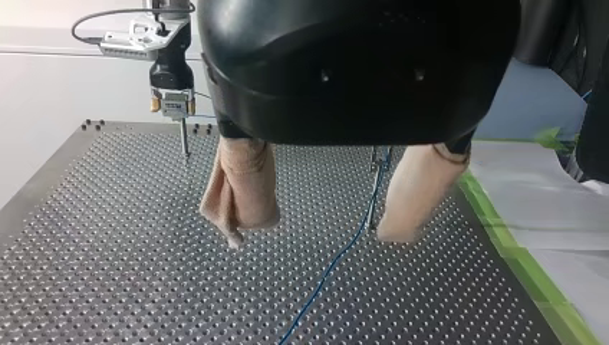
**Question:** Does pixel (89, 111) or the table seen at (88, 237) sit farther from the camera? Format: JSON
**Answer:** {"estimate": "pixel (89, 111)"}

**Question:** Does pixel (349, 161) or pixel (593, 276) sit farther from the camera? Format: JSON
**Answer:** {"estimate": "pixel (349, 161)"}

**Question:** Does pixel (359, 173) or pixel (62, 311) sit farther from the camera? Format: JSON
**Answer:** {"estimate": "pixel (359, 173)"}

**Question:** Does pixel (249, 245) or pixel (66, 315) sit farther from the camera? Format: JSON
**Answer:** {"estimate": "pixel (249, 245)"}

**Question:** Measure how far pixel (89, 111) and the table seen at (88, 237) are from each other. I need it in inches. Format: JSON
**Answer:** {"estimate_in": 34.9}

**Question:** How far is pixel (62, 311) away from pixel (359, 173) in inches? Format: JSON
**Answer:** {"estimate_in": 22.1}

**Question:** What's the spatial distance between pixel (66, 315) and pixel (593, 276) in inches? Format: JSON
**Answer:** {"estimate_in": 28.7}

